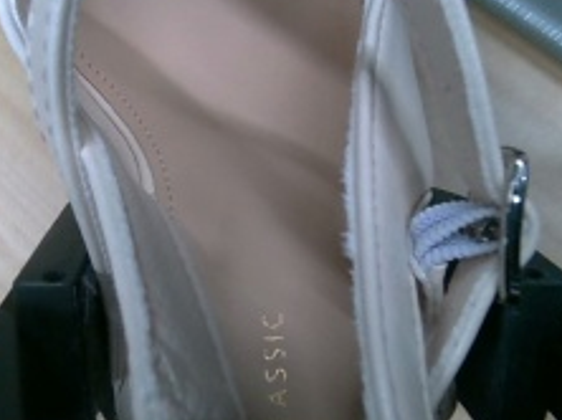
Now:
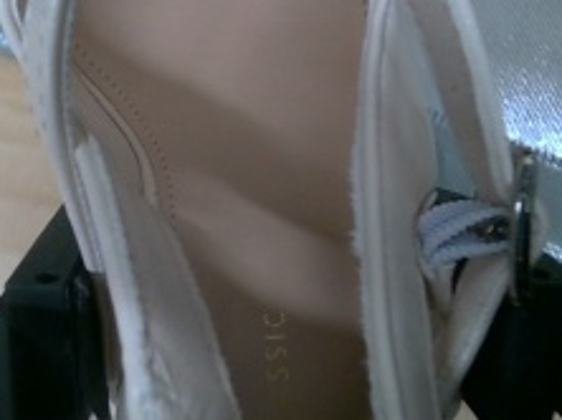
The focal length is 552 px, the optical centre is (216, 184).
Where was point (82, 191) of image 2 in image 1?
moved
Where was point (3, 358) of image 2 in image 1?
on the gripper
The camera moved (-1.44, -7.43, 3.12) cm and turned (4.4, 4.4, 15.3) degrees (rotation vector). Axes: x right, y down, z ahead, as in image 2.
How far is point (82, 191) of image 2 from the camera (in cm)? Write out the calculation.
Match in image 1: it moved, so can't triangulate
Depth ≈ 7.9 cm
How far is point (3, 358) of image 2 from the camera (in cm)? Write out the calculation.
Match in image 1: it moves with the camera, so can't triangulate
Depth ≈ 6.2 cm
